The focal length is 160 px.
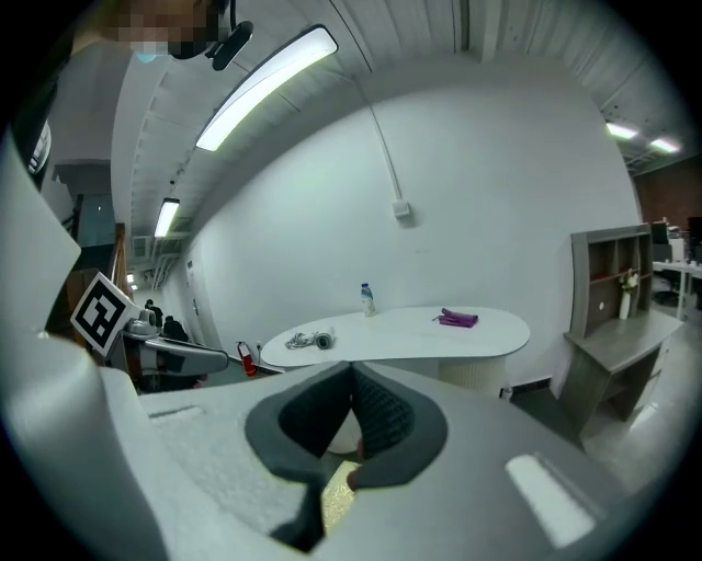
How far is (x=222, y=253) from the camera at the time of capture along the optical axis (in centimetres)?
181.8

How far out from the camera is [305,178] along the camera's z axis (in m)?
1.149

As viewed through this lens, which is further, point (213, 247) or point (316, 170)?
point (213, 247)

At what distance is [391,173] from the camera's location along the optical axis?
35.56 inches

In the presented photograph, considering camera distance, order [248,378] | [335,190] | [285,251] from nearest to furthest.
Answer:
1. [335,190]
2. [285,251]
3. [248,378]

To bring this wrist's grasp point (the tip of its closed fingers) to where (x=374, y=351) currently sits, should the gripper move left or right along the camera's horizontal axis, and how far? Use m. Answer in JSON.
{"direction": "right", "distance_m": 0.092}

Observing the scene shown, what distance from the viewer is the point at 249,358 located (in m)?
1.809

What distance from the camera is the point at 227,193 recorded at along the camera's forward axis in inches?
64.17

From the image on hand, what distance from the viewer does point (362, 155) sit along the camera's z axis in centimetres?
95.1

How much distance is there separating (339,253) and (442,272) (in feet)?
2.192

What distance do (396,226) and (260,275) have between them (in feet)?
4.357

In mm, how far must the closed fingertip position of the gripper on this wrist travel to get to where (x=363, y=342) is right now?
614

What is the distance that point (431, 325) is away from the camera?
0.673 m

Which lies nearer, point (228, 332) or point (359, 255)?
point (359, 255)

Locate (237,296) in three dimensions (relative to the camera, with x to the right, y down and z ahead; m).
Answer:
(-1.384, 0.210, 1.772)

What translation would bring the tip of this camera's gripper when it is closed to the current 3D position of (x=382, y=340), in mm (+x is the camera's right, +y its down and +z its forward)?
(134, 203, 556)

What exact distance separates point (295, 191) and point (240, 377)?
2.365 m

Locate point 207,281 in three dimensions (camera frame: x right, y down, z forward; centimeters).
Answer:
(-228.1, 3.1, 214.5)

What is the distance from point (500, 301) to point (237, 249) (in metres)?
2.363

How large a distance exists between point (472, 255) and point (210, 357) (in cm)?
108.6

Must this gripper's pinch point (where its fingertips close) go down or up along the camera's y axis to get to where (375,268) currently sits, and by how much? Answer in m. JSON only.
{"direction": "up", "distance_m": 0.117}

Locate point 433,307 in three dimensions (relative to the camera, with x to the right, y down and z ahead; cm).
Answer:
(46.9, 16.2, 88.4)

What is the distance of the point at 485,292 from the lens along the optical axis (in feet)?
2.602

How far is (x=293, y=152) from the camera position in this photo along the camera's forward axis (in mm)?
1162

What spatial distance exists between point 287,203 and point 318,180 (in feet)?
1.096

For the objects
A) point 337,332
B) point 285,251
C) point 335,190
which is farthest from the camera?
point 285,251

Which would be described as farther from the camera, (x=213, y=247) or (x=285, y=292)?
(x=213, y=247)
